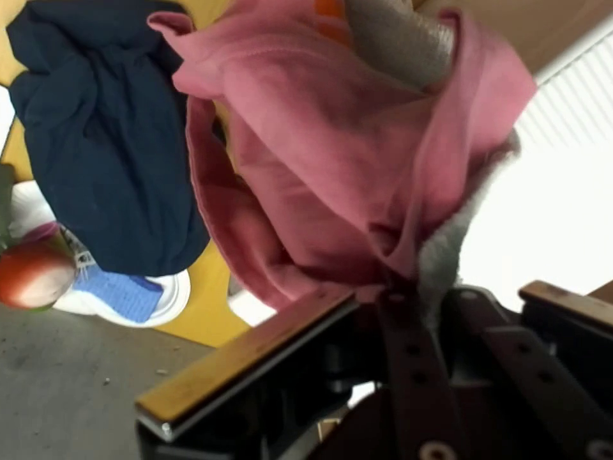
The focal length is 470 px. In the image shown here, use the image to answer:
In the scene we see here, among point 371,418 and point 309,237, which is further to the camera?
point 309,237

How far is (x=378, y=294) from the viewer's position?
5.21 inches

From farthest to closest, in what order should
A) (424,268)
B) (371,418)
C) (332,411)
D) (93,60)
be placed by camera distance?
1. (93,60)
2. (424,268)
3. (332,411)
4. (371,418)

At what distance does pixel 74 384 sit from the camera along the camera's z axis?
0.679 meters

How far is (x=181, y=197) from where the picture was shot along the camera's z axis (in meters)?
0.596

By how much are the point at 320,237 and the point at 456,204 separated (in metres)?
0.049

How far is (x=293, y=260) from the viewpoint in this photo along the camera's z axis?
0.175 metres

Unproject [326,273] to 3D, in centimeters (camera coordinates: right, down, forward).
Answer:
(0.7, 1.5, 16.5)

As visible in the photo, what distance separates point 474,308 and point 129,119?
49.9cm

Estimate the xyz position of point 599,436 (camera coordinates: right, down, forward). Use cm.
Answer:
(4.5, 3.2, 7.0)

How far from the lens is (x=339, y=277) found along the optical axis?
163 mm

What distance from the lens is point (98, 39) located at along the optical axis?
19.37 inches

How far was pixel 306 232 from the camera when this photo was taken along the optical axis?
169 millimetres

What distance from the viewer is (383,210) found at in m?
0.144

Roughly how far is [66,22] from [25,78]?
0.252 feet

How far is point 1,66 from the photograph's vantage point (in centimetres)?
52.0

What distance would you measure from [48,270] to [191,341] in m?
0.270

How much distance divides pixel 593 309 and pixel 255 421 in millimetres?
85

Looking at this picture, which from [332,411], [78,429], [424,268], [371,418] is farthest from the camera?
[78,429]

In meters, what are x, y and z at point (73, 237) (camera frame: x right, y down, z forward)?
(-0.317, 0.010, 0.656)

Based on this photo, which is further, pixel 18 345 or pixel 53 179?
pixel 18 345

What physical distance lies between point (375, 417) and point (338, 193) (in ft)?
0.258

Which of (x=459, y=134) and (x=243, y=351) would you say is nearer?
(x=243, y=351)
